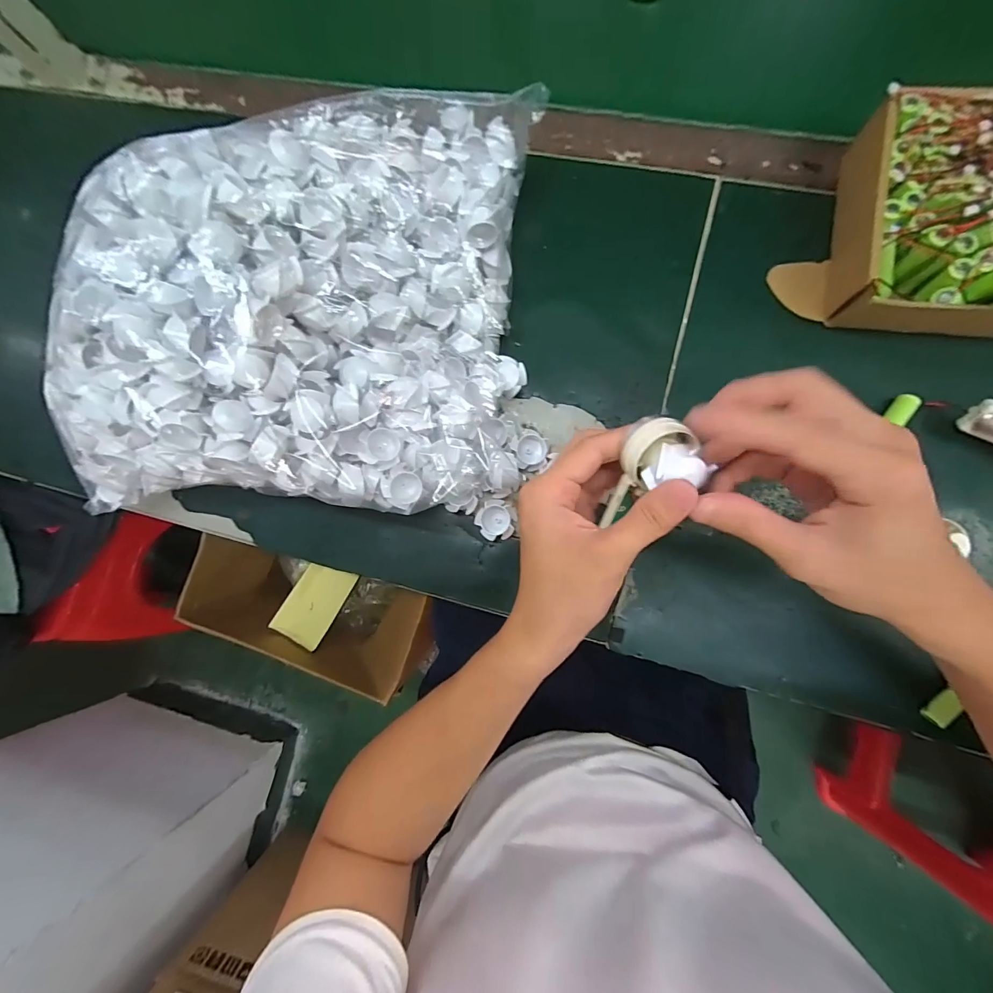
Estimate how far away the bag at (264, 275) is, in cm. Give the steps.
Opposite edges: (43, 372), (526, 372)
Real size: about 36.3 cm
Apparent size = 526 - 43 = 483 px
Focal length: about 430 px
Distance from the camera = focal length * real size / apparent size = 430 * 36.3 / 483 = 32.3 cm
